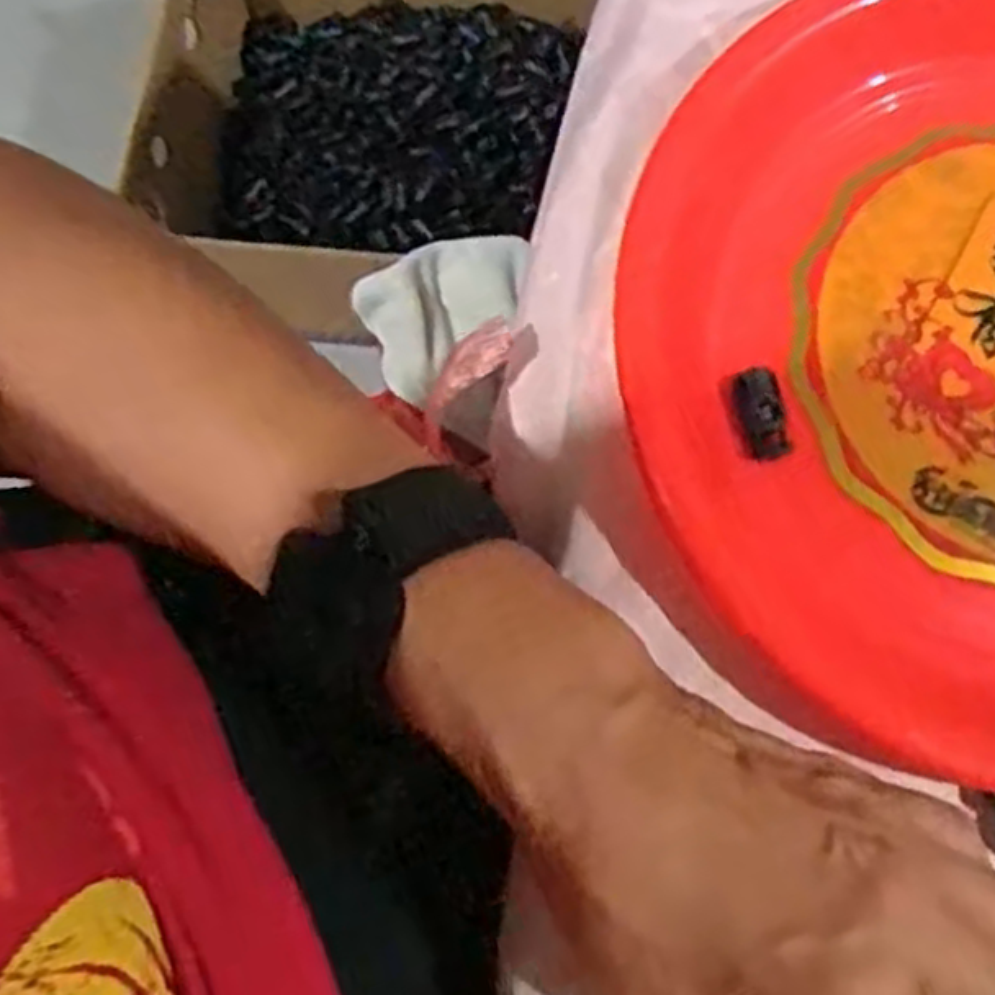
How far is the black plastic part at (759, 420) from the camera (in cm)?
33.7
